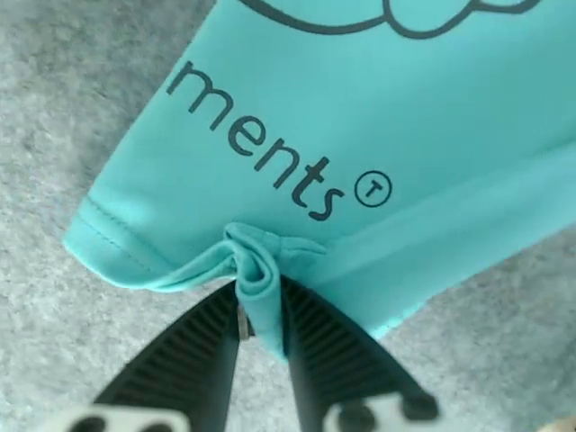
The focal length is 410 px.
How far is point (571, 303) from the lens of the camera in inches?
7.45

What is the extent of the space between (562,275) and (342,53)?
144 mm

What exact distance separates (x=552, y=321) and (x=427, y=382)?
2.59 inches

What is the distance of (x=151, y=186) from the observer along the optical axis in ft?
0.45

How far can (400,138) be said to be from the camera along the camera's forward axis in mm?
133

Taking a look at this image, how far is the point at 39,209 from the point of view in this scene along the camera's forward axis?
0.513ft

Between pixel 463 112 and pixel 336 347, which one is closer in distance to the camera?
pixel 336 347

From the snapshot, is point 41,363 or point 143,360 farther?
point 41,363

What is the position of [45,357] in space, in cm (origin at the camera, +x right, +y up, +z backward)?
(-11.0, -6.4, -18.6)

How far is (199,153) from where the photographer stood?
135 millimetres

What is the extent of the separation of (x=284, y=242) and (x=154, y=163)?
0.05 meters

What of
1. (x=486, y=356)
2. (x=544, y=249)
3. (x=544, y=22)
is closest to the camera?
(x=544, y=22)

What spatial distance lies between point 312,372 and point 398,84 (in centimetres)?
9.0

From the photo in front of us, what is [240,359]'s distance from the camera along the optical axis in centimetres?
19.4

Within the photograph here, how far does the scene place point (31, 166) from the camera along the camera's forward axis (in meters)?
0.15

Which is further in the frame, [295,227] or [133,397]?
[295,227]

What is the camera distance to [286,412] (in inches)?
8.31

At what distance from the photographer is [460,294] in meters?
0.18

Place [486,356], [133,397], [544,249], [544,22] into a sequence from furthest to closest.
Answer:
[486,356], [544,249], [544,22], [133,397]

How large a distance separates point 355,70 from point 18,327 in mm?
175

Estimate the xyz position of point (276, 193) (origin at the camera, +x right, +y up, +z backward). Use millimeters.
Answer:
(-3, 8, -138)

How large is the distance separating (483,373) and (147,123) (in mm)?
194

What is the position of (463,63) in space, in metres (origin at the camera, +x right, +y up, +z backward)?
(0.055, 0.048, -0.126)
